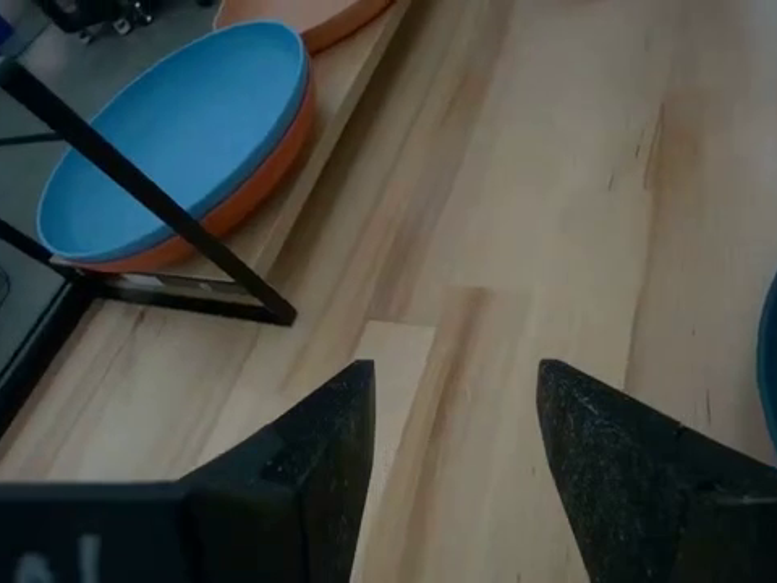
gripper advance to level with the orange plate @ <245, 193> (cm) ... 18
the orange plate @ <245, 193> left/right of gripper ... left
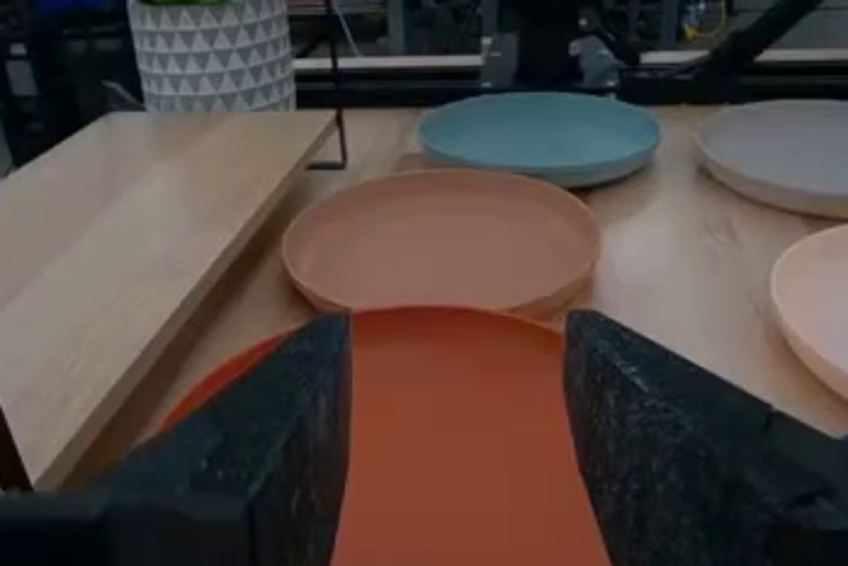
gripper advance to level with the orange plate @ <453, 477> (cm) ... 16
